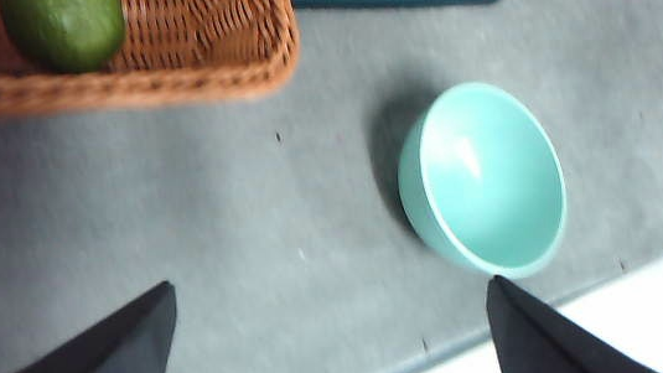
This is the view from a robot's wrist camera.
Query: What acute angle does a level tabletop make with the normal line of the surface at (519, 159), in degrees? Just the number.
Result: 25
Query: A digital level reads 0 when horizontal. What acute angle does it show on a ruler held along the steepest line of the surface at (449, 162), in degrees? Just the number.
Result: 0
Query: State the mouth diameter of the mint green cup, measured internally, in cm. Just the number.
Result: 11.5
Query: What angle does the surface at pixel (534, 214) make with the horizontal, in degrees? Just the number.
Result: 68
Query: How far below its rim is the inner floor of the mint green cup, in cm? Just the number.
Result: 5.3
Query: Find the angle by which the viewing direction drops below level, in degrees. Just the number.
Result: 58
